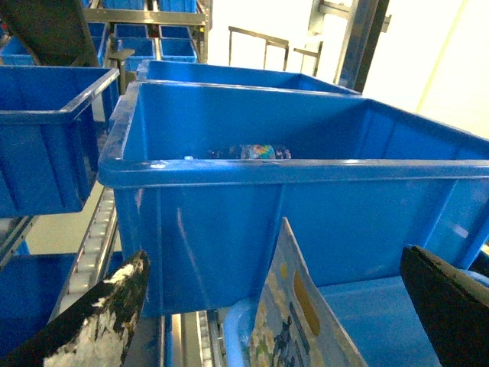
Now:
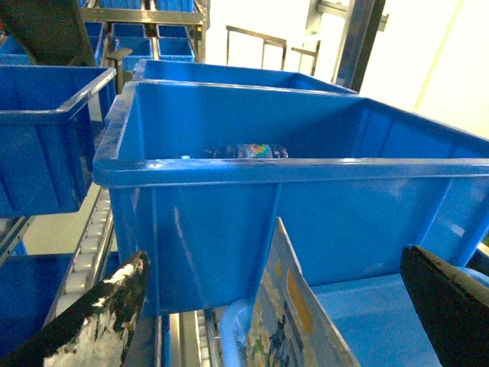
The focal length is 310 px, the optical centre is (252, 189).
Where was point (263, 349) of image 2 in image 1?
[267, 349]
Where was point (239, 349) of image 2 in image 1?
[242, 349]
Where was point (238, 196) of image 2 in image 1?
[242, 196]
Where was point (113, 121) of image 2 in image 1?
[117, 121]
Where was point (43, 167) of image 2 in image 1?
[46, 167]
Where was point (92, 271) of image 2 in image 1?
[95, 271]
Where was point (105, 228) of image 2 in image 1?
[108, 229]
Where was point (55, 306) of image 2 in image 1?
[58, 305]
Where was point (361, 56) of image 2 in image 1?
[363, 57]
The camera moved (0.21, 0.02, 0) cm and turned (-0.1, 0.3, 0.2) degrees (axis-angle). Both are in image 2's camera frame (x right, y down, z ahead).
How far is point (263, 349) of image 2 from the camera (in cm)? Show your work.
Match in image 1: (267, 349)
Lens distortion: small
Without the rotation = (267, 349) rotated by (0.1, -0.3, -0.2) degrees = (266, 348)
Parallax in x = 266 - 263 = 3 px, too small to triangulate
Depth by eye ≈ 25.7 cm
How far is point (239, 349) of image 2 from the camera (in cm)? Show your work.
Match in image 1: (242, 349)
Lens distortion: small
Without the rotation = (242, 349) rotated by (0.1, -0.3, -0.2) degrees = (241, 348)
Parallax in x = 241 - 239 = 2 px, too small to triangulate
Depth by eye ≈ 27.6 cm
